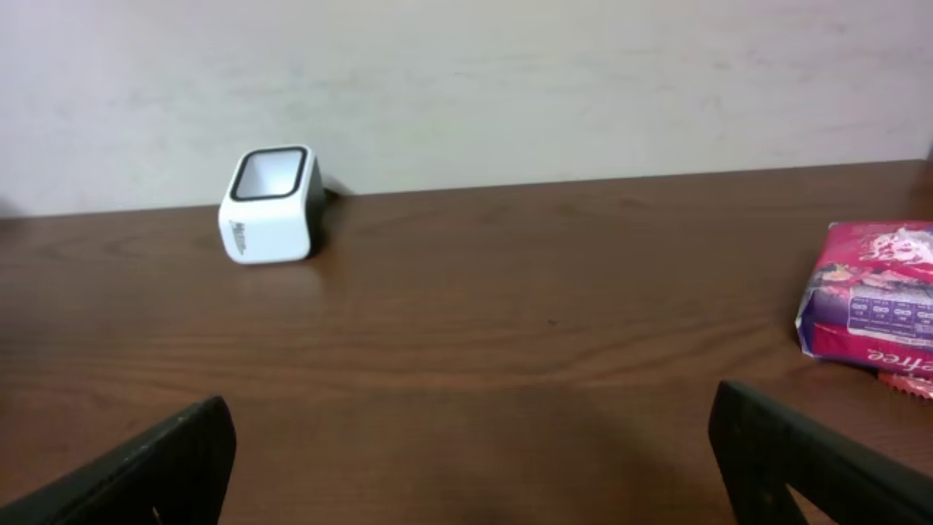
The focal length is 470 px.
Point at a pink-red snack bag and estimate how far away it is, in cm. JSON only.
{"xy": [863, 323], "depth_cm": 29.3}
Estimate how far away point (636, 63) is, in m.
0.540
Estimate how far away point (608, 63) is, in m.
0.539
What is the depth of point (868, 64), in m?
0.539
